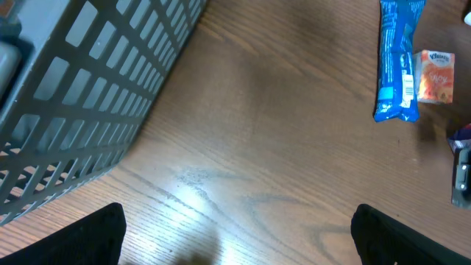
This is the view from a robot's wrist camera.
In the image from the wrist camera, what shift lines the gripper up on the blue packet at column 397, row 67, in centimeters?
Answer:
right: 23.7 centimetres / up: 0.6 centimetres
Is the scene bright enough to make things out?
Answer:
Yes, it's fairly well lit.
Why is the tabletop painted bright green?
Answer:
It isn't; it's brown with wood grain.
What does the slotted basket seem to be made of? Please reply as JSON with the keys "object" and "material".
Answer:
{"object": "slotted basket", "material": "plastic"}
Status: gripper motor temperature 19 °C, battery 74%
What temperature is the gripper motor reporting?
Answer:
The gripper motor is reporting 19 °C.
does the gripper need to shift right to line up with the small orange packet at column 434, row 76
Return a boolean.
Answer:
true
